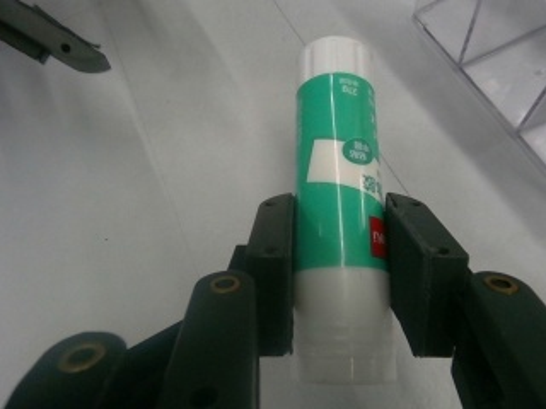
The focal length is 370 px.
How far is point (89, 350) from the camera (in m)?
0.055
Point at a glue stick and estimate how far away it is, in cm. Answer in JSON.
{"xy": [343, 317], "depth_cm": 7.7}
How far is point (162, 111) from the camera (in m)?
0.187
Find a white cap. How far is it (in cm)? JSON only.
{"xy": [335, 55], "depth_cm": 10.3}
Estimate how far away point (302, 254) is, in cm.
8.5
